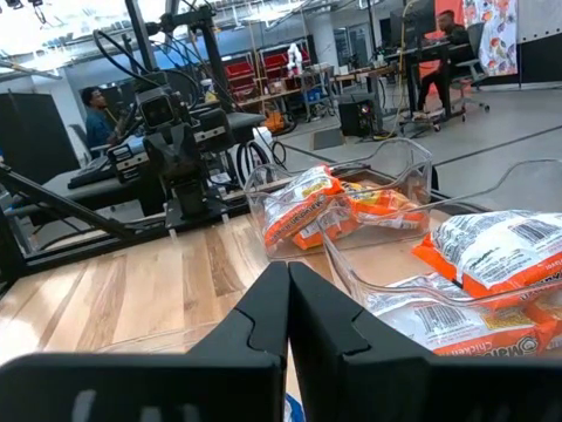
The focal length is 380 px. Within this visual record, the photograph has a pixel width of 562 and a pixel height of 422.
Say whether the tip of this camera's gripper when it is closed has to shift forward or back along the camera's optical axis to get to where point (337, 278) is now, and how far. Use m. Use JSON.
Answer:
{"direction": "forward", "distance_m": 0.373}

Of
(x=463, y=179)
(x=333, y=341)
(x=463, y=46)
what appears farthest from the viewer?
(x=463, y=46)

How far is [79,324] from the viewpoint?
0.518 meters

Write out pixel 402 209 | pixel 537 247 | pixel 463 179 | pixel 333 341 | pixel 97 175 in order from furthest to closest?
pixel 463 179 → pixel 97 175 → pixel 402 209 → pixel 537 247 → pixel 333 341

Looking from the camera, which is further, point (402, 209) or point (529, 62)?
point (529, 62)

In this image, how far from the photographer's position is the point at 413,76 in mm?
5361

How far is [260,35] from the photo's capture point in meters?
5.575

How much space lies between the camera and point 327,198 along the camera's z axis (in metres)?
0.540

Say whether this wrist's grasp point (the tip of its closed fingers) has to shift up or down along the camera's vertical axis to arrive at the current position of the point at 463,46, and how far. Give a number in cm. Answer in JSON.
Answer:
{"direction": "up", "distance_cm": 223.7}

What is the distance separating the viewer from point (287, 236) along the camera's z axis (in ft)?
1.838

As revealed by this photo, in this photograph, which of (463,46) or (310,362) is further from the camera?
(463,46)

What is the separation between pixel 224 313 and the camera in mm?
462

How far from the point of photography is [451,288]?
34.6 centimetres

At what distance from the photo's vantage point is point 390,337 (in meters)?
0.065

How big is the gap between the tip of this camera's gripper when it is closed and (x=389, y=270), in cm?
39.7

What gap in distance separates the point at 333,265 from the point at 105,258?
18.98 inches

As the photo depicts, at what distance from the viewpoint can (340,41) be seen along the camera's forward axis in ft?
18.956

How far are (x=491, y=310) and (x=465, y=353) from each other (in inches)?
1.65

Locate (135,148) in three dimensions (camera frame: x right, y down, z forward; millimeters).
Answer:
(-227, -97, 575)

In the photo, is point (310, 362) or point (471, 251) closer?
point (310, 362)

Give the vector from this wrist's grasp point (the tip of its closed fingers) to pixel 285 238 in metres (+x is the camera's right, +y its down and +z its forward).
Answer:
(0.003, 0.022, 0.456)

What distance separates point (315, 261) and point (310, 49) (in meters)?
5.847

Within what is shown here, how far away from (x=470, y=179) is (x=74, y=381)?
348.8 cm

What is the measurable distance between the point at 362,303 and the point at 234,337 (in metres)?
0.310

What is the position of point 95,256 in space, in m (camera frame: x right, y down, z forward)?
(-0.388, 0.094, 0.763)

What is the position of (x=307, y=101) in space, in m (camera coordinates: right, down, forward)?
(0.391, -1.675, 5.876)

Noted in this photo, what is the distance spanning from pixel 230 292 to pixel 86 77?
5.529 metres
